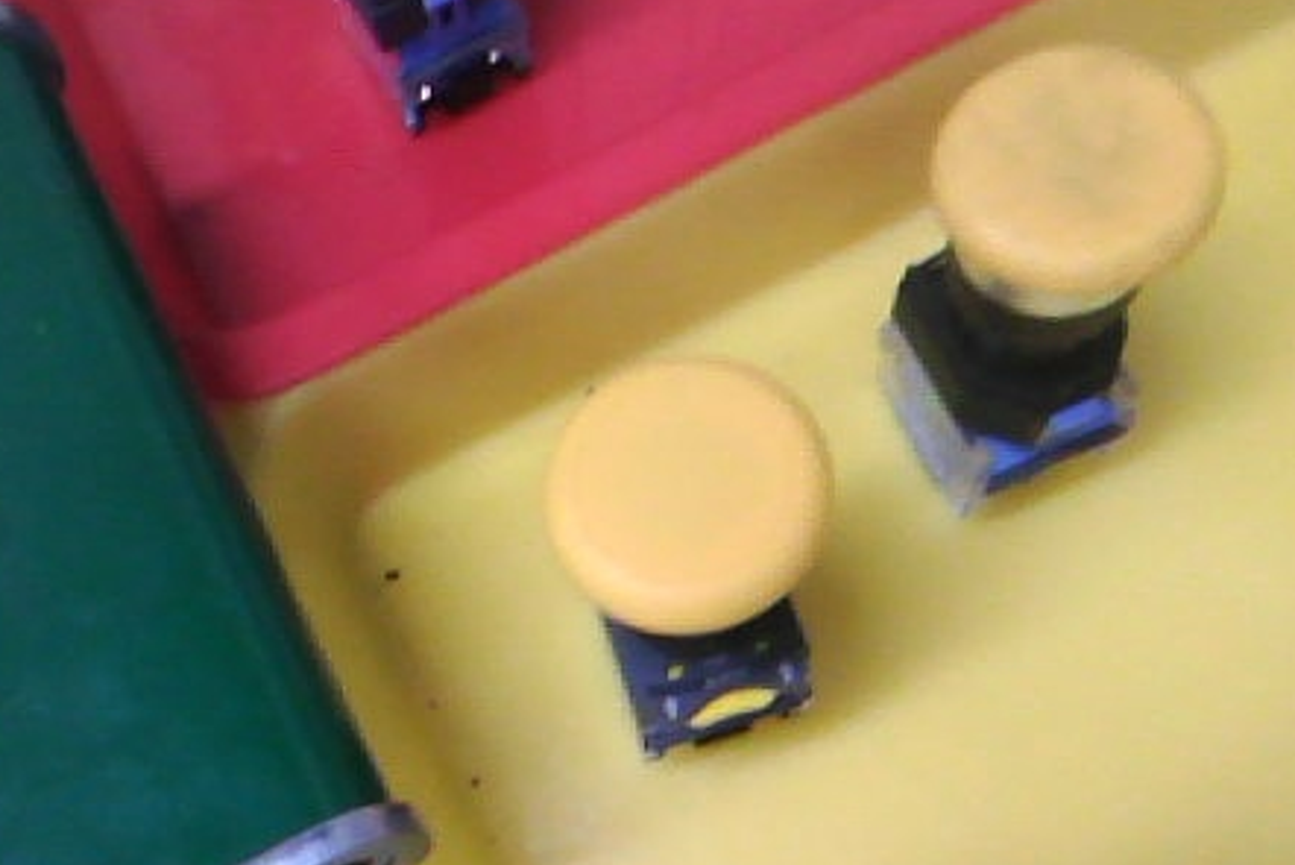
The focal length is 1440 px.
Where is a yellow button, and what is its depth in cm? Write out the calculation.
Pixel: (689, 470)
Opposite edges: (549, 498), (827, 498)
Apparent size = 827 − 549 = 278 px
Real size ≈ 3.6 cm
Depth = focal length × real size ÷ apparent size = 1440 × 3.6 ÷ 278 = 18.6 cm
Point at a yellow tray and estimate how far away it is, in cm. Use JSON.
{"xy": [1114, 787], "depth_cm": 24.3}
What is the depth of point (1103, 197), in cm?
19.3
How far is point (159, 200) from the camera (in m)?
0.307
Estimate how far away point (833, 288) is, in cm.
28.0
